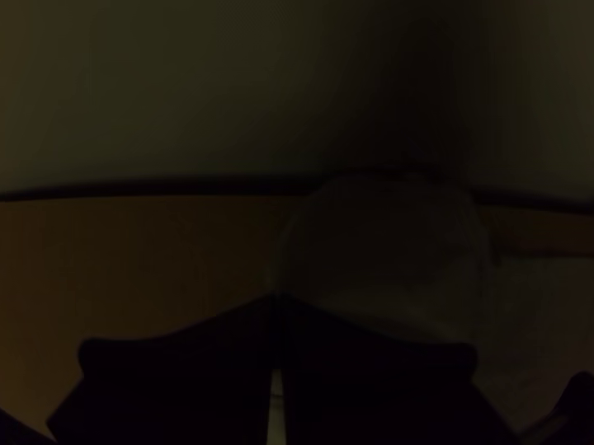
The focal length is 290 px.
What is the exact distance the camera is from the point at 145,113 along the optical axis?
14.8 cm

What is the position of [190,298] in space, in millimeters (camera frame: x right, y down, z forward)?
(-69, 50, 174)

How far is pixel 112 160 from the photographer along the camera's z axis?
174mm

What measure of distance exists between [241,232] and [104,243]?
0.11 metres

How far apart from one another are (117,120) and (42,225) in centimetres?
12.8

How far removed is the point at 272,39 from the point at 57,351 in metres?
0.25

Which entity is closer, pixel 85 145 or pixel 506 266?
pixel 85 145

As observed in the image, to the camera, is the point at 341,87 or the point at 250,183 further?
the point at 250,183

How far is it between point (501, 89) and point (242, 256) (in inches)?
8.69

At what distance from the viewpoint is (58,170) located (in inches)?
6.77

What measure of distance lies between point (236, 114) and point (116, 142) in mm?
87

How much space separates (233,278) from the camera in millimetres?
184

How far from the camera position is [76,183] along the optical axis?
18.8cm

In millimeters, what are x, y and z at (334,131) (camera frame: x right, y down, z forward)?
(25, -60, 180)

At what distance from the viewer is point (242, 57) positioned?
0.419 ft

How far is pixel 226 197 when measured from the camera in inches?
8.29

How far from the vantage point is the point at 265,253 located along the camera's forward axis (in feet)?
0.64

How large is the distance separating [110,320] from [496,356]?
308 mm

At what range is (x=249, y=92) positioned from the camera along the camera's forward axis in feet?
0.48

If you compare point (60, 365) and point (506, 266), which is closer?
point (60, 365)

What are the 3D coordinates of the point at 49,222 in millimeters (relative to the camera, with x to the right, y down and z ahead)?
(-211, 0, 175)
